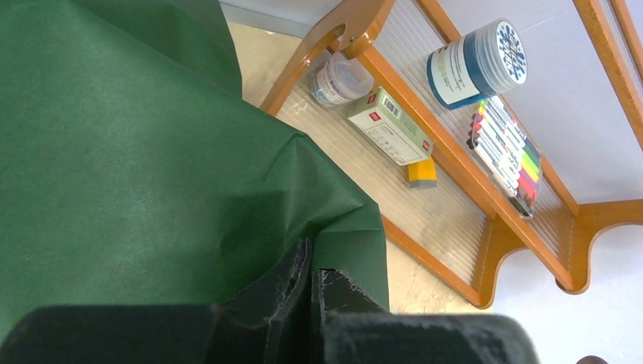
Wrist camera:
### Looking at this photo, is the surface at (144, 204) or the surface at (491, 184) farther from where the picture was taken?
surface at (491, 184)

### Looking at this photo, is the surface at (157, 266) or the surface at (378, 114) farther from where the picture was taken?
surface at (378, 114)

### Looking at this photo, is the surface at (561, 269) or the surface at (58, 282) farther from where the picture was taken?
surface at (561, 269)

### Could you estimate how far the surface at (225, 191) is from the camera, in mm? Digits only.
158

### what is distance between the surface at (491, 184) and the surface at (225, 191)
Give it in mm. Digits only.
329

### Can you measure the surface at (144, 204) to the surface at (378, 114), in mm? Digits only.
327

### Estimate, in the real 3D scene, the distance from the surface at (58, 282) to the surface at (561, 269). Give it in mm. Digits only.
569

